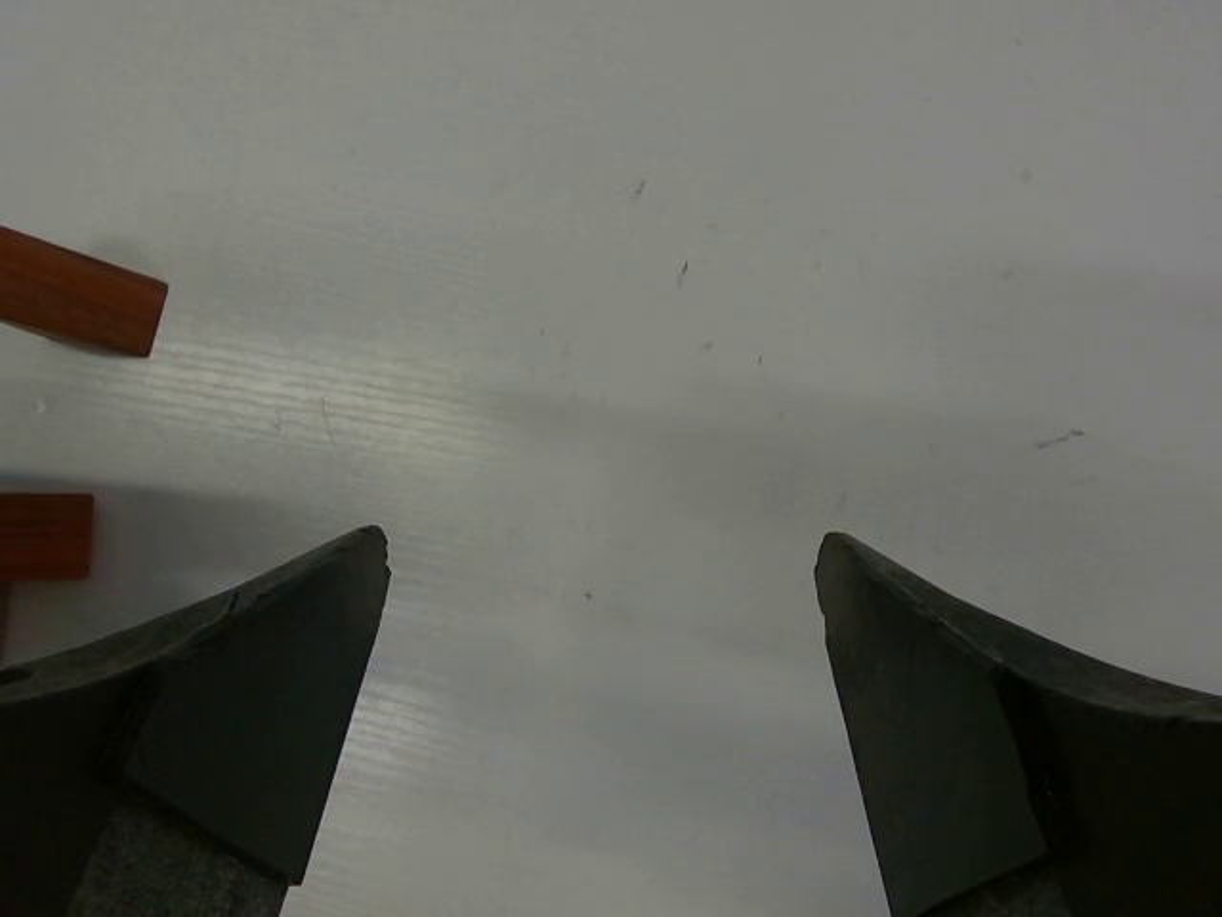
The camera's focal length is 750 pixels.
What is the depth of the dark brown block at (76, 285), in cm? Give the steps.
Real size ≈ 3.0 cm
Opposite edges: (61, 336), (86, 256)
Size in the image = sqrt((86 - 61)^2 + (336 - 256)^2) = 84 px
Distance = focal length * real size / size in the image = 750 * 3.0 / 84 = 26.8 cm
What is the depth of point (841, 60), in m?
0.29
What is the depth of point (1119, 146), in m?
0.28
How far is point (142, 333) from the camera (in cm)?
27.5
